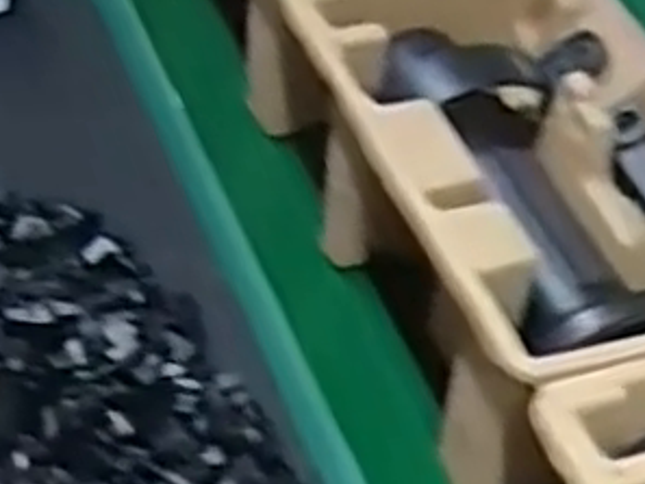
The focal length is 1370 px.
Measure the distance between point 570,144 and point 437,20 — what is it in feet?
0.320

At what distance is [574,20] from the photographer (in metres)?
0.627

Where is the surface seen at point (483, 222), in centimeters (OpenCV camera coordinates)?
(5.8, -0.7, 50.4)

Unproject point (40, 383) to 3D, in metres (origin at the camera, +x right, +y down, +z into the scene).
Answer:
(-0.104, 0.052, 0.502)

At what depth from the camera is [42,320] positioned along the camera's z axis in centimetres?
51.0

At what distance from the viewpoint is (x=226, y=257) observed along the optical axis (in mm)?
618

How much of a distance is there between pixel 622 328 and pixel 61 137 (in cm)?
30.1

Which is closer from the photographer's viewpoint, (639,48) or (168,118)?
(639,48)

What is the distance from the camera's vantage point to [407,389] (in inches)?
23.44

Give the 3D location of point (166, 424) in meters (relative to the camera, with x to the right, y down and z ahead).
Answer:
(-0.058, 0.068, 0.509)

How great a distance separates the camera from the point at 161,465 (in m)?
0.492

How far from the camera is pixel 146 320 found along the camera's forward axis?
562mm

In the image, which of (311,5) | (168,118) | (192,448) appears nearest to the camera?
(192,448)

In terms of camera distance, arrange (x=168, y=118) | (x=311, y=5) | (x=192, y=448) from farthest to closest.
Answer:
(x=168, y=118) > (x=311, y=5) > (x=192, y=448)

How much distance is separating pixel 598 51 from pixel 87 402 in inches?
10.40

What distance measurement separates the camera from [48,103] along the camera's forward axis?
688 mm

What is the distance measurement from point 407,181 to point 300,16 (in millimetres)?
111

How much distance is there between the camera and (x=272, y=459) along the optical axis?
1.727 ft

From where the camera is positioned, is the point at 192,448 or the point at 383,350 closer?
the point at 192,448

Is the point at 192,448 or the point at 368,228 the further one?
the point at 368,228

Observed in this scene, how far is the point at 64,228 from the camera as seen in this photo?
594mm

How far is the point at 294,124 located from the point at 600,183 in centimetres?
17.9

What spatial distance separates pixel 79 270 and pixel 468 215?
6.81 inches
